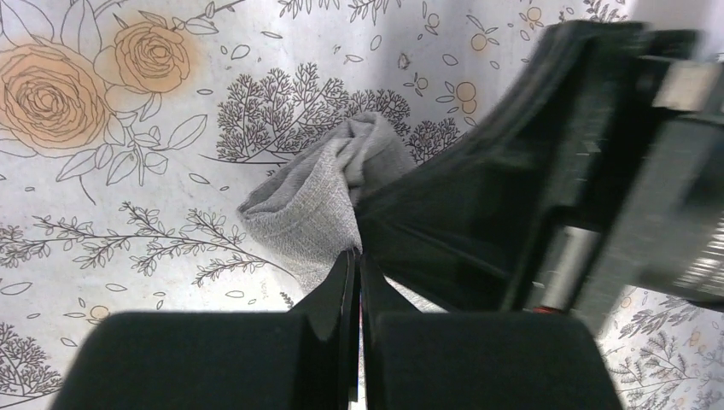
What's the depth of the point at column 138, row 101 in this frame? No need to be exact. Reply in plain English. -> The range from the camera to the point at column 138, row 101 is 6 in.
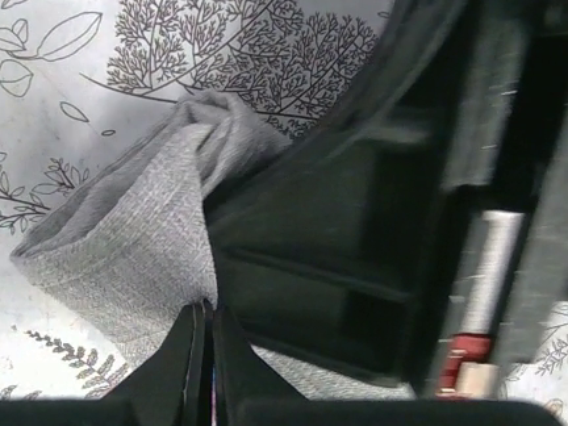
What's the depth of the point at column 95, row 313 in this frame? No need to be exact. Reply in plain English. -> The range from the camera to the point at column 95, row 313 is 6 in.
